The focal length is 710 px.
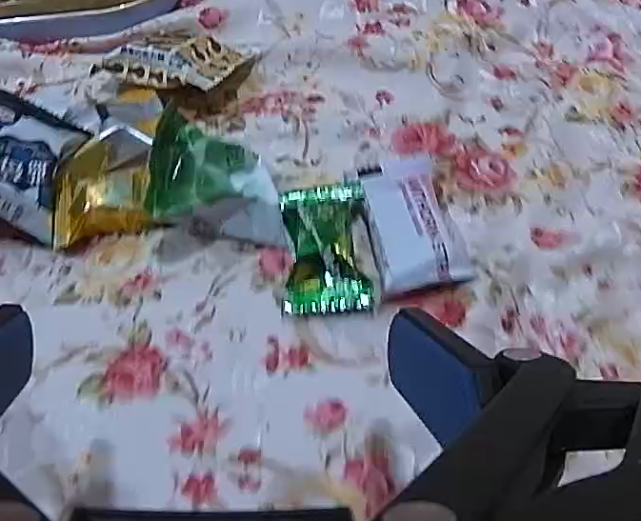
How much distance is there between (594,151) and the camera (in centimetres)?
30.1

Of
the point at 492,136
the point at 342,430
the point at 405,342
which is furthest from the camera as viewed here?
the point at 492,136

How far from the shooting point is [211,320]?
0.863 ft

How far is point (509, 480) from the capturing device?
69mm

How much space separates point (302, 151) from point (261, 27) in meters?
0.098

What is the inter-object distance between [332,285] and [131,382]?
8.0cm

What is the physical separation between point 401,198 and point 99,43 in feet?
0.649

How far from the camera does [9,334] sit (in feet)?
0.367

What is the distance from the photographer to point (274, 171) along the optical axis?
1.013ft

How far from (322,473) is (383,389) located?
0.037 meters

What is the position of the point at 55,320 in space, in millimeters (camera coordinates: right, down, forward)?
(-102, 25, 264)

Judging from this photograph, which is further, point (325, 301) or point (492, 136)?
point (492, 136)

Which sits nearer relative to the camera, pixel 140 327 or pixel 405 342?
pixel 405 342

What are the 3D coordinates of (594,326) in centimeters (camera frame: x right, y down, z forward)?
(10.1, 2.7, 24.9)

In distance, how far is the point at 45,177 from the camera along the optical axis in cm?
27.5

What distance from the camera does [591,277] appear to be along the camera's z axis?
10.30 inches

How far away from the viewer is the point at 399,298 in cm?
26.5
